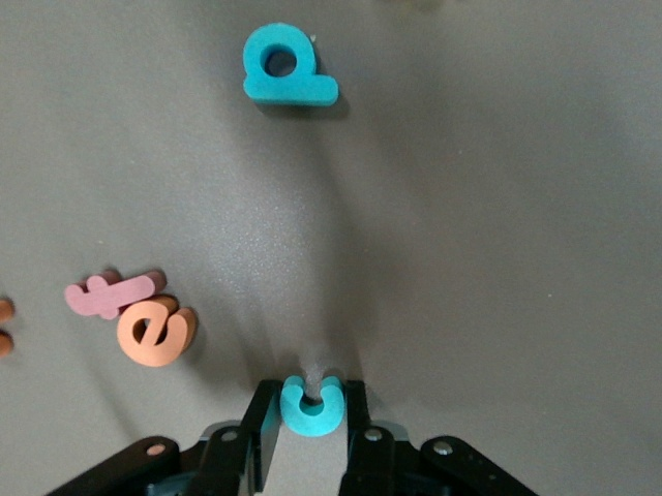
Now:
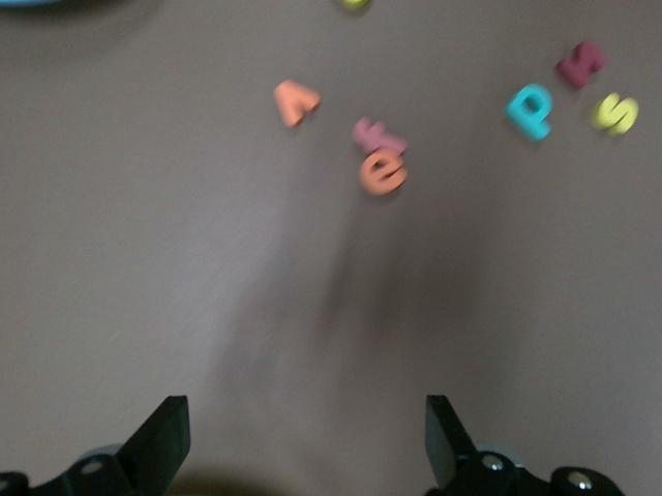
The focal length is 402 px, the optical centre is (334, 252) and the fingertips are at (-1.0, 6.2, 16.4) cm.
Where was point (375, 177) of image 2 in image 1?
[149, 342]
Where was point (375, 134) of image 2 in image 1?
[103, 294]
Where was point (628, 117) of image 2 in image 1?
out of view
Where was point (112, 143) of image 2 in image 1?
out of view
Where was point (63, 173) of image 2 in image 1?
out of view
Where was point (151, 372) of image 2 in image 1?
out of view
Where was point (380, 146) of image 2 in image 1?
[120, 306]
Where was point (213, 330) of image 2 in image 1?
out of view
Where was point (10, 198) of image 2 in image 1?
out of view
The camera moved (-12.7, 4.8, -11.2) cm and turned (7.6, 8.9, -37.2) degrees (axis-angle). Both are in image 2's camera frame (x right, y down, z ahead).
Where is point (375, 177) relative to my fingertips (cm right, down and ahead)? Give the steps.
In image 1: (149, 342)
Lens distortion: small
Without the rotation = (149, 342) rotated by (-7.6, -8.9, 37.2) degrees = (29, 238)
Disparity in x = 29 - 375 = -346 px
Pixels from centre = 29 - 334 = -305 px
Depth = (focal length * move right - pixels from centre * move ahead) / disparity = (402 * (-12.7) - (-305) * (-11.2)) / (-346) = (-5105.4 - 3416) / (-346) = -8521.4 / (-346) = 24.6 cm
Right of the camera = (x - centre x) * depth / focal length = (375 - 334) * 24.6 / 402 = 2.5 cm
Down from the camera = (y - centre y) * depth / focal length = (177 - 252) * 24.6 / 402 = -4.6 cm
From the fingertips = (right, down, depth) - fingertips = (2.5, -4.6, 24.6) - (-1.0, 6.2, 16.4) = (3.5, -10.8, 8.2) cm
Would the fingertips close on that exact spot? no
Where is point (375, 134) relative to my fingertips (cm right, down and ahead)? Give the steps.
In image 1: (103, 294)
Lens distortion: small
Without the rotation = (103, 294) rotated by (-7.6, -8.9, 37.2) degrees = (23, 166)
Disparity in x = 23 - 375 = -352 px
Pixels from centre = 23 - 334 = -311 px
Depth = (focal length * move right - pixels from centre * move ahead) / disparity = (402 * (-12.7) - (-311) * (-11.2)) / (-352) = (-5105.4 - 3483.2) / (-352) = -8588.6 / (-352) = 24.4 cm
Right of the camera = (x - centre x) * depth / focal length = (375 - 334) * 24.4 / 402 = 2.5 cm
Down from the camera = (y - centre y) * depth / focal length = (134 - 252) * 24.4 / 402 = -7.2 cm
From the fingertips = (right, down, depth) - fingertips = (2.5, -7.2, 24.4) - (-1.0, 6.2, 16.4) = (3.5, -13.4, 8.0) cm
Would the fingertips close on that exact spot? no
